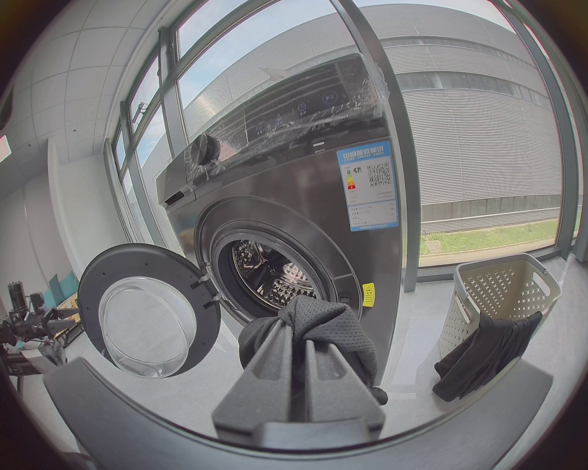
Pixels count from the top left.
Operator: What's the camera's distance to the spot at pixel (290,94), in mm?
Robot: 172 millimetres
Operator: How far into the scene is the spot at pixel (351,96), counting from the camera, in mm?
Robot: 144 millimetres
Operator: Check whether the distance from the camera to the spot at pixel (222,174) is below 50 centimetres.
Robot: yes
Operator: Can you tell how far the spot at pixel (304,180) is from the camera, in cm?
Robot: 21.8 centimetres
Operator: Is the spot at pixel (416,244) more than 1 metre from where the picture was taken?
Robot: no
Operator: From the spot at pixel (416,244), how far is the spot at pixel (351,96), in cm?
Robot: 74.6 centimetres
